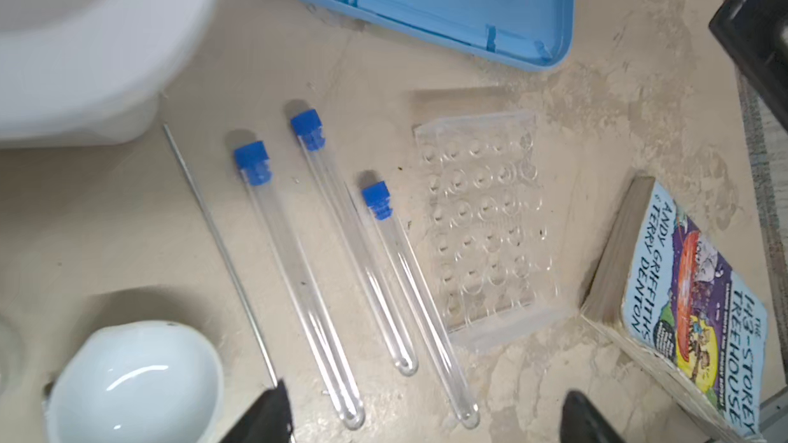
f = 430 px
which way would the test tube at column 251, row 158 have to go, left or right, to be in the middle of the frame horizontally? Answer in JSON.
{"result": "right"}

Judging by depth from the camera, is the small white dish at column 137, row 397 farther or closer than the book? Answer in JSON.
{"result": "closer"}

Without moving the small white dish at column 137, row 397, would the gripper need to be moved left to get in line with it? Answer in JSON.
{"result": true}

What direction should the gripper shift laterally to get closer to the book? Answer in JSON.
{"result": "right"}

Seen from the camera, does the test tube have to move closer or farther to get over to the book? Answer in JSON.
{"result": "farther"}

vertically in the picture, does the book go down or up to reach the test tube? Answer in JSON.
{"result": "up"}

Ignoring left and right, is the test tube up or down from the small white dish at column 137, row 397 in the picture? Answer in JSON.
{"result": "up"}

